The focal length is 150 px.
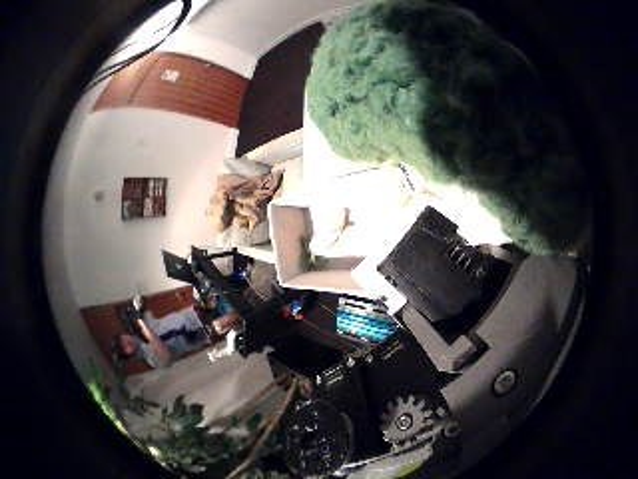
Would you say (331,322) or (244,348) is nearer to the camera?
(244,348)

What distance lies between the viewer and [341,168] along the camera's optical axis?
44.6cm

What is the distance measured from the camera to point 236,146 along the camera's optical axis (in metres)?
2.237

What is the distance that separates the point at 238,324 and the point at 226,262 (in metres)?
1.960

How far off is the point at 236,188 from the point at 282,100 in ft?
5.529

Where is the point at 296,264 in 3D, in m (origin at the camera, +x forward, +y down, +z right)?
(0.461, 0.090, -0.061)

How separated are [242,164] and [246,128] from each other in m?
1.812

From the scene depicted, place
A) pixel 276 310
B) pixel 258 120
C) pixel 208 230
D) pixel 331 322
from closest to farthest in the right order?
pixel 276 310 → pixel 331 322 → pixel 258 120 → pixel 208 230

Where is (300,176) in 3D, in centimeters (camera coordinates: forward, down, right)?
(95.4, -39.1, -10.3)

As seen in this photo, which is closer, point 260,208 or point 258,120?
point 260,208

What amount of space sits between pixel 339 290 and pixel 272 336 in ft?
3.397

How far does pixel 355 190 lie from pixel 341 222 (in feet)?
0.343

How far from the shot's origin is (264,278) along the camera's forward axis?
1.298 m

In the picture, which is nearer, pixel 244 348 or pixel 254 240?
pixel 244 348

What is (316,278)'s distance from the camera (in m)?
0.408

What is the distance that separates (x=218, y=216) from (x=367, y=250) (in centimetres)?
87.8

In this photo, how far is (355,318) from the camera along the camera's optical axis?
505mm

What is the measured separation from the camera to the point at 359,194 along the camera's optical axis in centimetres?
41.3

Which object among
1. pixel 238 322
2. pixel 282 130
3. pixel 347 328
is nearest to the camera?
pixel 347 328

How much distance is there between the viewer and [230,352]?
0.726 meters

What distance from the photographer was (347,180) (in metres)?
0.283

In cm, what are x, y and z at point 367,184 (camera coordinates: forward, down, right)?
(32.5, -11.8, 12.0)

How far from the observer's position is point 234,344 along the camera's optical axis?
0.672 meters
